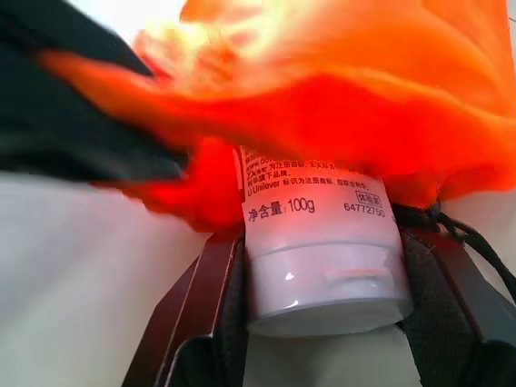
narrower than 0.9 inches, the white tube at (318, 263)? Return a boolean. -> False
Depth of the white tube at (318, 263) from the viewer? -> It's about 71 millimeters away.
